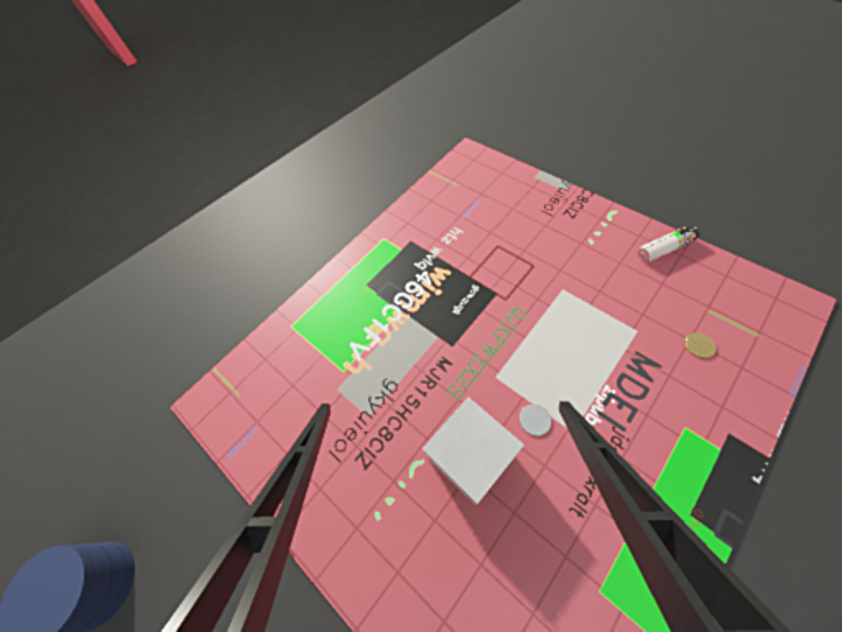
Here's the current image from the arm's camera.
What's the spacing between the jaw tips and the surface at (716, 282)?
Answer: Something like 11.2 inches.
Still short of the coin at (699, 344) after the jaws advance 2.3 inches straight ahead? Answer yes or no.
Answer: yes
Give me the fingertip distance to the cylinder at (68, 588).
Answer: Distance is 9.8 inches.
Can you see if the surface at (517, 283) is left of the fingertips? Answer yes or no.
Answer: no
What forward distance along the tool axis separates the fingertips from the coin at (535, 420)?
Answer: 3.5 inches more.
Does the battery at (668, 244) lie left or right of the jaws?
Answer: Right!
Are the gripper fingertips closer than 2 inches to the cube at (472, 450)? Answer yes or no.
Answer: no
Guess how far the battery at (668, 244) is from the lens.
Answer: 12.0 inches from the camera.
